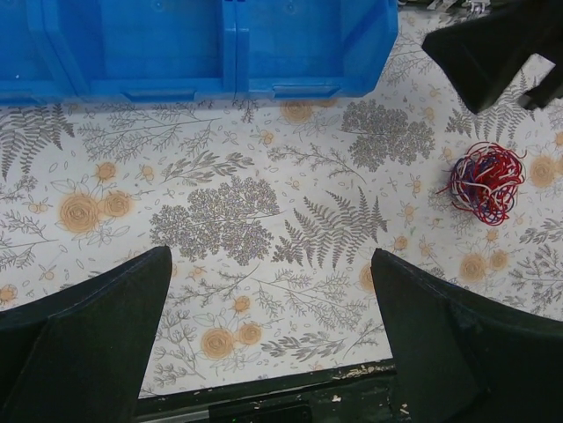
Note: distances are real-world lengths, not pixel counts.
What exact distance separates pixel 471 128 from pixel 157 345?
0.490 metres

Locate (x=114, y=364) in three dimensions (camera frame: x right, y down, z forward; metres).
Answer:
(-0.046, 0.043, 0.099)

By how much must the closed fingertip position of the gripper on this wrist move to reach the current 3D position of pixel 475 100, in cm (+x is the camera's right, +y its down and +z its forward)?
(14.4, -9.9, 9.3)

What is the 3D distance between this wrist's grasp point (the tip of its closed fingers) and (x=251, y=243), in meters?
0.273

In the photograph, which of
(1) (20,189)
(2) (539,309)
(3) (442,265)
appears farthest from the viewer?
(2) (539,309)

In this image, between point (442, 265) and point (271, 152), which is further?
point (442, 265)

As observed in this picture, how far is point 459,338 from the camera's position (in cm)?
8.0

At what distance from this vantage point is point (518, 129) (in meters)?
0.475

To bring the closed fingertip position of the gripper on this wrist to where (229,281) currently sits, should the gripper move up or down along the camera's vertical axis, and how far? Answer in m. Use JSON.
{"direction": "down", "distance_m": 0.063}

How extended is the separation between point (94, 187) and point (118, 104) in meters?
0.097

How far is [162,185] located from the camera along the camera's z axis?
15.73 inches

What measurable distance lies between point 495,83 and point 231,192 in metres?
0.279

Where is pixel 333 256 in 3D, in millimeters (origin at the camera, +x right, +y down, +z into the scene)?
(75, 54, 439)

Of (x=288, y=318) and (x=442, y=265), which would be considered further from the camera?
(x=442, y=265)

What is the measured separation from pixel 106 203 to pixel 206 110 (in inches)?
6.12

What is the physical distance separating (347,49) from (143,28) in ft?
0.771

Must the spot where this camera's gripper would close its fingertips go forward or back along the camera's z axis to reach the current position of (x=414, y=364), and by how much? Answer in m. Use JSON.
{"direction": "back", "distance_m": 0.044}

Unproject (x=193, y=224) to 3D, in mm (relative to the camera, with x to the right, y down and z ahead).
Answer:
(-96, 11, 408)

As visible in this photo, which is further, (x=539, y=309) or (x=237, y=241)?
(x=539, y=309)

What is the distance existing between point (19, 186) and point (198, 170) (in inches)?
7.64

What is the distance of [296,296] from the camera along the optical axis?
435mm

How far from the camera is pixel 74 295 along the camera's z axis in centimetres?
9.0

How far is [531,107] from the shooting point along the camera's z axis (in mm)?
234

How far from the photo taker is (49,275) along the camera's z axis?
1.262ft

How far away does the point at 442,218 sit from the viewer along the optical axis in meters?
0.462

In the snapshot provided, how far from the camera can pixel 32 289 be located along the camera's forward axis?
0.383 meters

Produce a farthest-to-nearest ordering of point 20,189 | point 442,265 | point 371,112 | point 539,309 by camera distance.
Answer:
point 539,309, point 442,265, point 371,112, point 20,189
